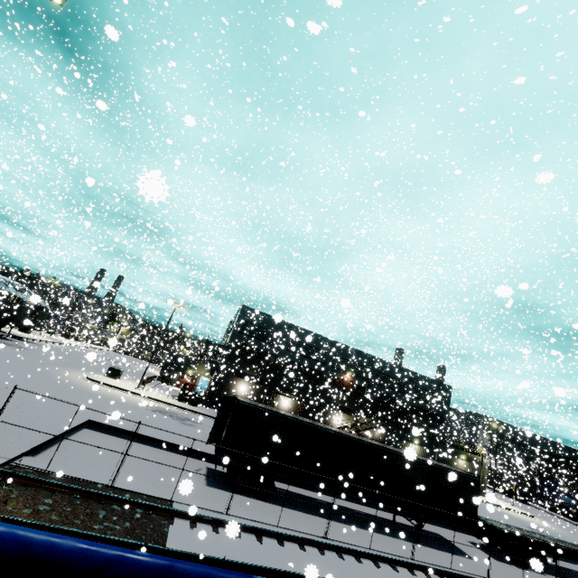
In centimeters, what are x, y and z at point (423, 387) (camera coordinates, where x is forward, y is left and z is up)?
(5141, -2386, -1759)

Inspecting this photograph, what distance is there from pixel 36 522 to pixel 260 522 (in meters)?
7.21

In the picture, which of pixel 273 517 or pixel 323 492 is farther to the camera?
pixel 323 492

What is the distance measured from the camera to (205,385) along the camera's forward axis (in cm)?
4691

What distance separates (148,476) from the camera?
41.0ft

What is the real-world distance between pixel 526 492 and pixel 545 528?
28.2 m

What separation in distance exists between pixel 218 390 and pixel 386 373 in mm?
28443

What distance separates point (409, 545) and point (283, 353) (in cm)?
3154

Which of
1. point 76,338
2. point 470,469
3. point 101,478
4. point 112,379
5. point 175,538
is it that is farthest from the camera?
point 76,338

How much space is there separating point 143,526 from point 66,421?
30.3 ft

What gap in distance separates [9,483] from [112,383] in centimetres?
2420

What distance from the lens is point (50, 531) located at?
6617mm

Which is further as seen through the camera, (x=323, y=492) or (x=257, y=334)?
(x=257, y=334)

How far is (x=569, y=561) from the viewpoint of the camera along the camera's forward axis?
22828mm

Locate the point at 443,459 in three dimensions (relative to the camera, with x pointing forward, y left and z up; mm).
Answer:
(40531, -21722, -23875)

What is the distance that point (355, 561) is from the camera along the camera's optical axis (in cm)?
1022

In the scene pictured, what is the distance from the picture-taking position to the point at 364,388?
48.2 meters

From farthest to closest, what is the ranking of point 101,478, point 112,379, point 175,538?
point 112,379 → point 101,478 → point 175,538

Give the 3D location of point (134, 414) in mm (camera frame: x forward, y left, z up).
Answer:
(21109, 11313, -9202)

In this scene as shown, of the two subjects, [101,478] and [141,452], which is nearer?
[101,478]

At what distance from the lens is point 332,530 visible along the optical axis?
44.0ft

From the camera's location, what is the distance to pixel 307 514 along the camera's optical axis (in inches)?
563

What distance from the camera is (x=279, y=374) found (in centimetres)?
4472
